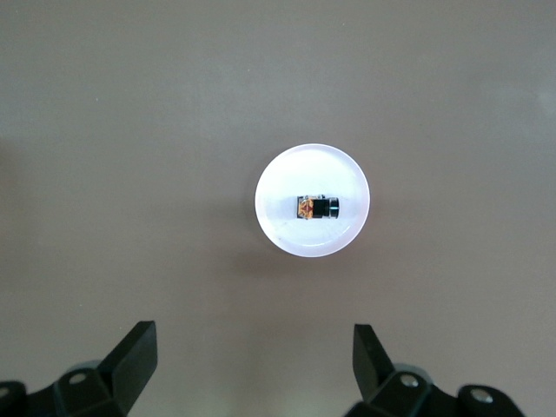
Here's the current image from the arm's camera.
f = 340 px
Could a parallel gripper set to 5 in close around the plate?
no
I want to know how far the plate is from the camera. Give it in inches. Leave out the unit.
21.6
